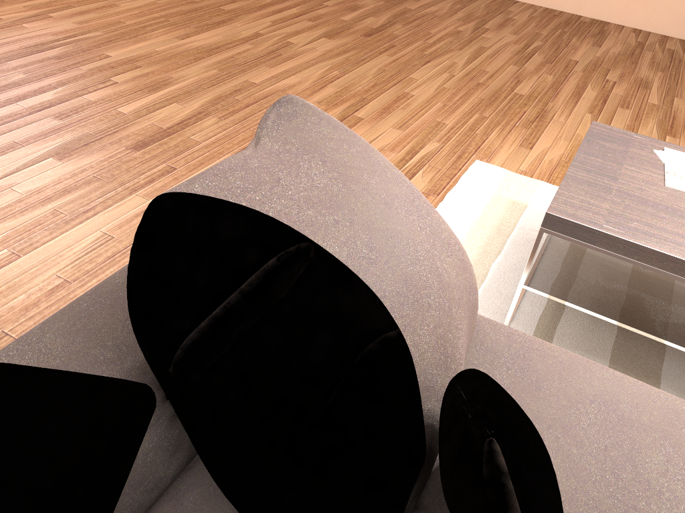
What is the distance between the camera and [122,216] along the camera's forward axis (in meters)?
2.48

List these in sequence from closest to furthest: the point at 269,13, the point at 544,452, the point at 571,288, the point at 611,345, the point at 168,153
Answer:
1. the point at 544,452
2. the point at 571,288
3. the point at 611,345
4. the point at 168,153
5. the point at 269,13

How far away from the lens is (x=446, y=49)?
15.7 ft

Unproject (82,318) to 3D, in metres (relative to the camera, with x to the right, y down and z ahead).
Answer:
(-0.42, 0.10, 0.95)

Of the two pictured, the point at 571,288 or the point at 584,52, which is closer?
the point at 571,288

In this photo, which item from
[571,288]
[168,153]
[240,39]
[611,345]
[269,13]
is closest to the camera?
[571,288]

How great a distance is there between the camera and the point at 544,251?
2.13 metres

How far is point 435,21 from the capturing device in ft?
17.8

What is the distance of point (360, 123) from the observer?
3468 mm

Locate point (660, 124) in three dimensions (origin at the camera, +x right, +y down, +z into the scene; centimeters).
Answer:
(214, -89, 399)

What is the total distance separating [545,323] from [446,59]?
296 centimetres

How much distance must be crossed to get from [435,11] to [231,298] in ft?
17.6

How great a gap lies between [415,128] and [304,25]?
1.95 metres

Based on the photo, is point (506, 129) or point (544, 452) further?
point (506, 129)

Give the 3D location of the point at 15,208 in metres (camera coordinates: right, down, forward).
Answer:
(-1.34, -0.20, 2.44)

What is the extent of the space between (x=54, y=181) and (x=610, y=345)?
2.39 metres

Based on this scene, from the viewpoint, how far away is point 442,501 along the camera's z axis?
957 mm

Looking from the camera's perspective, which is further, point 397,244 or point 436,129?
point 436,129

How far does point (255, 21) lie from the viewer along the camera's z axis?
482 cm

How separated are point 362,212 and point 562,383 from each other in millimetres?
594

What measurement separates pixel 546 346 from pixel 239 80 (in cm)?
301

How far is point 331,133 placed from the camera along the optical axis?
1.16 m

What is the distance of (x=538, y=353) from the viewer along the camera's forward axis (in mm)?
1296
